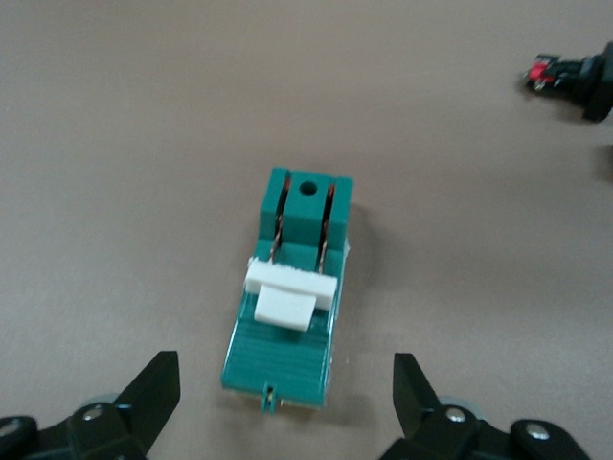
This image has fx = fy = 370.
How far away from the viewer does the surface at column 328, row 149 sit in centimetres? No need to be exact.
The surface at column 328, row 149 sits about 26 centimeters away.
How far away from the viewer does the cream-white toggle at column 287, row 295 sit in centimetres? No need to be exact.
The cream-white toggle at column 287, row 295 sits about 15 centimeters away.
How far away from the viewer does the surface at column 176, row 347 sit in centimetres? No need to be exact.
The surface at column 176, row 347 sits about 19 centimeters away.
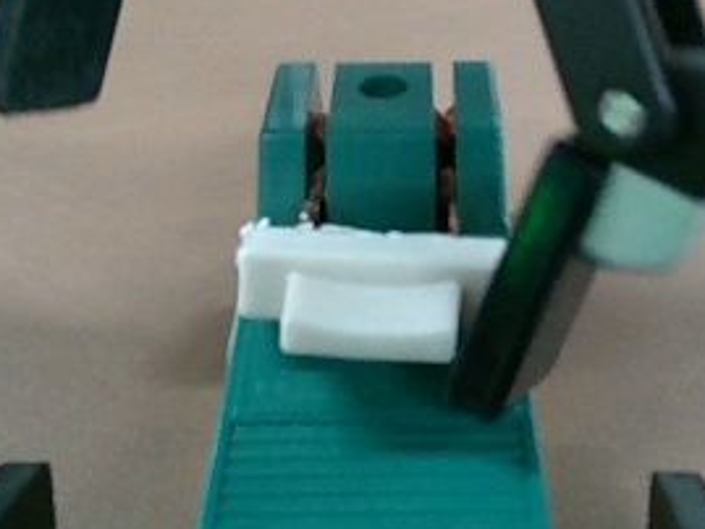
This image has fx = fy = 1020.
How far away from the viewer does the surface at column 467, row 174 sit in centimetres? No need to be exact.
The surface at column 467, row 174 sits about 17 centimeters away.
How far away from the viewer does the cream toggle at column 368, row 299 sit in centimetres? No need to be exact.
The cream toggle at column 368, row 299 sits about 14 centimeters away.
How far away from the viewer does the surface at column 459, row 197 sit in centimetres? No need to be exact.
The surface at column 459, row 197 sits about 17 centimeters away.
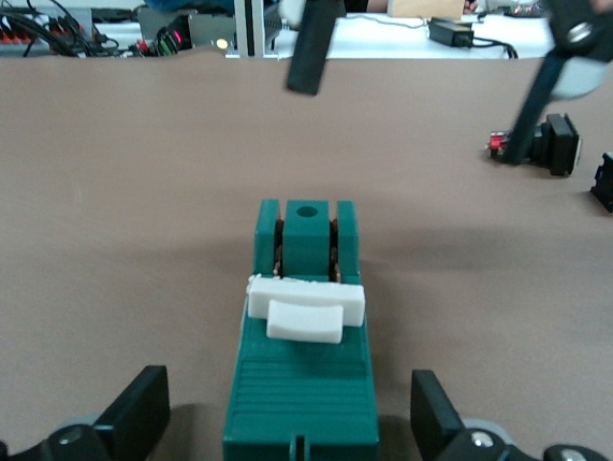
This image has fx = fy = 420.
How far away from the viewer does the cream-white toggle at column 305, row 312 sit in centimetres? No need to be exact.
The cream-white toggle at column 305, row 312 sits about 13 centimeters away.
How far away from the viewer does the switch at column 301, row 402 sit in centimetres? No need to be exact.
The switch at column 301, row 402 sits about 12 centimeters away.
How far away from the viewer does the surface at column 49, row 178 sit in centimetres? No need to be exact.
The surface at column 49, row 178 sits about 31 centimeters away.
